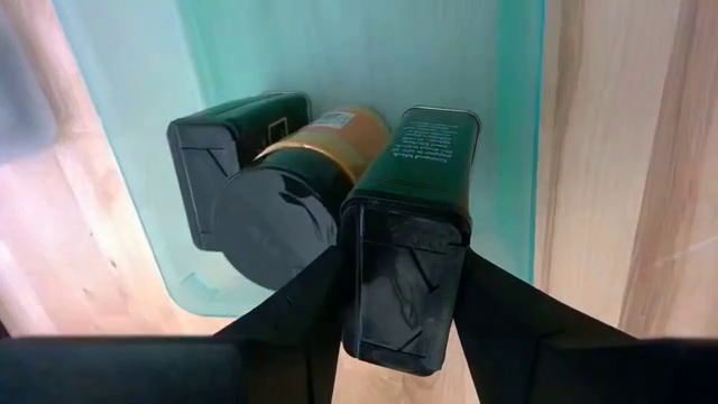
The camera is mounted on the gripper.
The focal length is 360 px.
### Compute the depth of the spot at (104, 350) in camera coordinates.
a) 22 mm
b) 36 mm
b

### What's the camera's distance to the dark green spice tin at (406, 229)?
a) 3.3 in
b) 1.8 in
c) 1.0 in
a

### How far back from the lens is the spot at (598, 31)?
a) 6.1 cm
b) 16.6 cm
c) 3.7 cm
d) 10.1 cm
b

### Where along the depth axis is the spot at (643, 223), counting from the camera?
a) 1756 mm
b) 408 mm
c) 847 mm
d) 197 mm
d

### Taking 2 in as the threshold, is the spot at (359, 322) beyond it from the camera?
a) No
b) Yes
b

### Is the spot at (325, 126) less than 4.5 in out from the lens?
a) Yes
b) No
b

